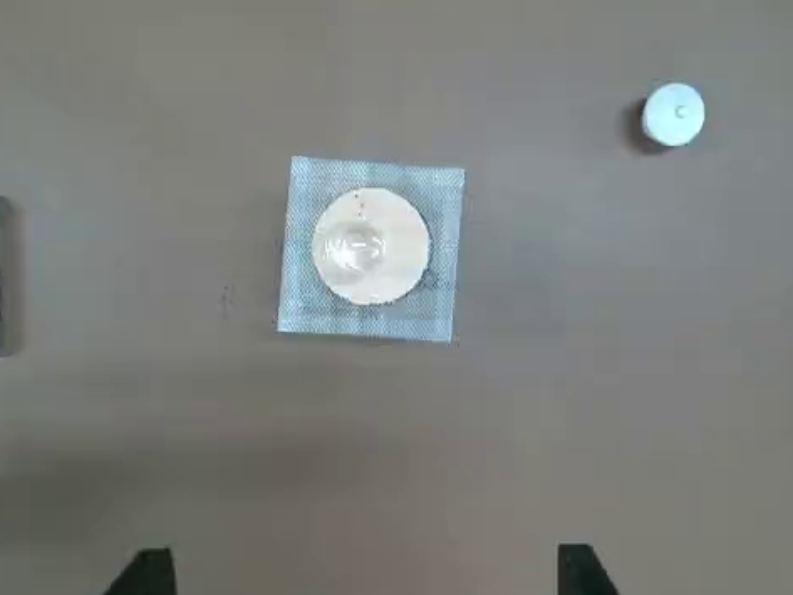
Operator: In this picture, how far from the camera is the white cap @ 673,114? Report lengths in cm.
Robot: Its depth is about 54.6 cm.
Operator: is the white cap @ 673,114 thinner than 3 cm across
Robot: No.
